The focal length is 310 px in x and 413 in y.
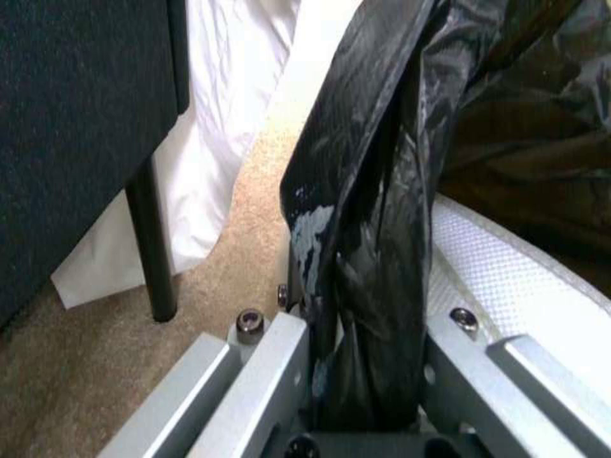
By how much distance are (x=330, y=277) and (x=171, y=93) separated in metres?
0.164

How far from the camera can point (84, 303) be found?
33.2 centimetres

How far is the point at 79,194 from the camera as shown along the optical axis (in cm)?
14.5

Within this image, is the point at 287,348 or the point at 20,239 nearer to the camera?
the point at 287,348

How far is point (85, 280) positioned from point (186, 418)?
1.025ft

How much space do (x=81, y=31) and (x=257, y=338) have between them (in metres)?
0.117

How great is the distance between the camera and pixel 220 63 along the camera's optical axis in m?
0.195

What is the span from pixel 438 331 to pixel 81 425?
0.325m

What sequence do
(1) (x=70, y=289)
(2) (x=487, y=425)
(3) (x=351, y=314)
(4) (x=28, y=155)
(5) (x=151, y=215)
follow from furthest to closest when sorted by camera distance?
(1) (x=70, y=289)
(5) (x=151, y=215)
(4) (x=28, y=155)
(3) (x=351, y=314)
(2) (x=487, y=425)

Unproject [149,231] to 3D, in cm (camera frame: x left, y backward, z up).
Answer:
(13.5, -26.7, 0.0)

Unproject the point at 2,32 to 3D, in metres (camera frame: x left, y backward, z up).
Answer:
(0.095, -0.097, 0.047)

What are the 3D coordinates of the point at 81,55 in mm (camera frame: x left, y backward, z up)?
(92, -126, 54)

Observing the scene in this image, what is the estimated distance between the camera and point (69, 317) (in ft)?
1.052

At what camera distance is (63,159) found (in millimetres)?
131

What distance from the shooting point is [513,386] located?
0.223 feet

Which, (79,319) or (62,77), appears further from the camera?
(79,319)

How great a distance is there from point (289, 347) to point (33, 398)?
0.328m

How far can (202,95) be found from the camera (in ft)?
0.725

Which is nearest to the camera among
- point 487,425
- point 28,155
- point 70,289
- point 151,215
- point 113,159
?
point 487,425

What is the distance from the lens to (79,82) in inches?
5.04

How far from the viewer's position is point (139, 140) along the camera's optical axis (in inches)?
7.04

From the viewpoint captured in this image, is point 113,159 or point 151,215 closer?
point 113,159

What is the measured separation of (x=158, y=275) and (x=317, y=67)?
0.509 metres
